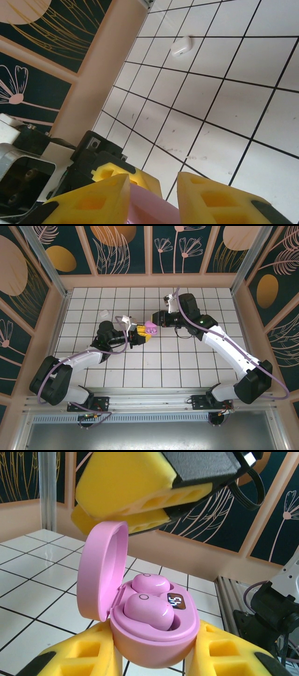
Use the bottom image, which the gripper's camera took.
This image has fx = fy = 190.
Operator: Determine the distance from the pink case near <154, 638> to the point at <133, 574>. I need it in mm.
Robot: I'd say 532 mm.
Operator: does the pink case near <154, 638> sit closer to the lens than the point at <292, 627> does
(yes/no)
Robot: yes
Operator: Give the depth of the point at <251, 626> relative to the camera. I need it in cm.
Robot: That's 43.0 cm.
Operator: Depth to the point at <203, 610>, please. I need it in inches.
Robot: About 20.2 in.
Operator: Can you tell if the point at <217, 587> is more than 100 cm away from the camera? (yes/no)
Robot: no
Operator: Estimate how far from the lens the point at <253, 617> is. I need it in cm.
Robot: That's 43.2 cm.
